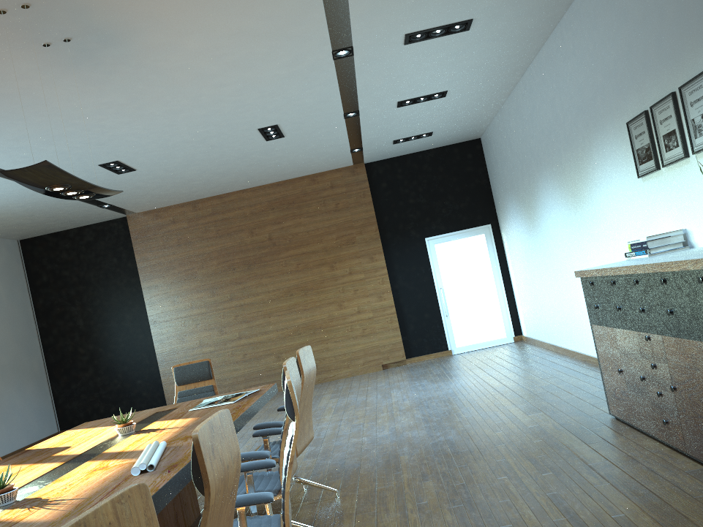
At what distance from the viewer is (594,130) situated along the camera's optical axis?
6.39 m

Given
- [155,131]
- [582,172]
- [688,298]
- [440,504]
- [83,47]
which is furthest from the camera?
[155,131]

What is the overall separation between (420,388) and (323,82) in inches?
164

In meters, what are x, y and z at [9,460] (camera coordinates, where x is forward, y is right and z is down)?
(4.42, -2.37, 1.36)

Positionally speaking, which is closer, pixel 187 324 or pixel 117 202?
pixel 117 202

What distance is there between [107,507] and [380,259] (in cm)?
1046

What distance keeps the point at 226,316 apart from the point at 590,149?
23.7 feet

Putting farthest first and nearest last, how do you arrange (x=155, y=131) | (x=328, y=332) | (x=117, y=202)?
(x=328, y=332)
(x=117, y=202)
(x=155, y=131)

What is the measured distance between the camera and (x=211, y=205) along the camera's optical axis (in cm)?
1179

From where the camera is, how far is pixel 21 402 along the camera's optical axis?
35.7 ft

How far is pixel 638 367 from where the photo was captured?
14.6 ft

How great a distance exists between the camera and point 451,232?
11.7 m

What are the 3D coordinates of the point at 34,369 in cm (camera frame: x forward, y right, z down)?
(1151, -569, 190)

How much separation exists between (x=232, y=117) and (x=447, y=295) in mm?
5642

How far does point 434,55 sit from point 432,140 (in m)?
4.20

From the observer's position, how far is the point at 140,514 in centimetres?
133

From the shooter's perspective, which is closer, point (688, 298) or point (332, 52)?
point (688, 298)

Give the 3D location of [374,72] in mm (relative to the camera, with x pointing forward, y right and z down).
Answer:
(7077, 251, -2046)

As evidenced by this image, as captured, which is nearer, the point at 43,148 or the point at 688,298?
the point at 688,298

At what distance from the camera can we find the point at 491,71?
7.96 metres

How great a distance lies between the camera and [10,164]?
7.49 metres

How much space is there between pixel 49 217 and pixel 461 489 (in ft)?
29.1

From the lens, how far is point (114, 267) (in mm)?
11916
